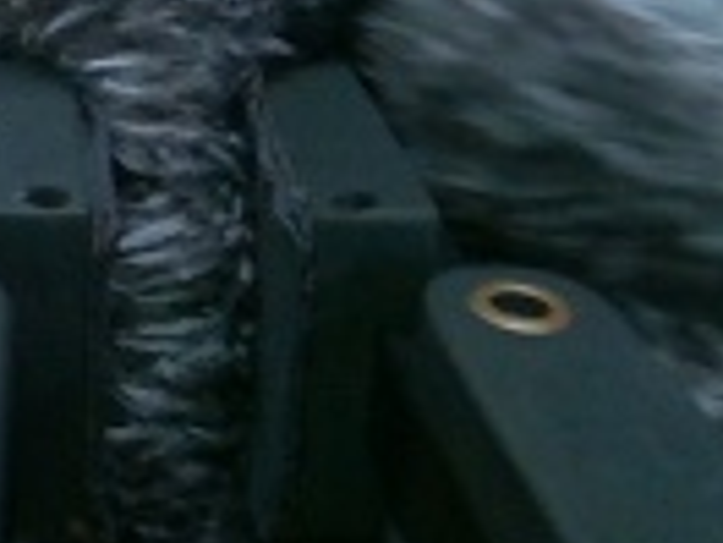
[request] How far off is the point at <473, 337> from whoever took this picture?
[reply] 3.1 inches
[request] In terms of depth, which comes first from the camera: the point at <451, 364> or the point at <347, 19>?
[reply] the point at <451, 364>
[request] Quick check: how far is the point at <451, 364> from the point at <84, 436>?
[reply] 1.1 inches
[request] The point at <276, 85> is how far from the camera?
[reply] 4.0 inches
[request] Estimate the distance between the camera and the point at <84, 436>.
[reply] 3.3 inches
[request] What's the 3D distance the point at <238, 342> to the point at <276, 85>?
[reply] 0.9 inches
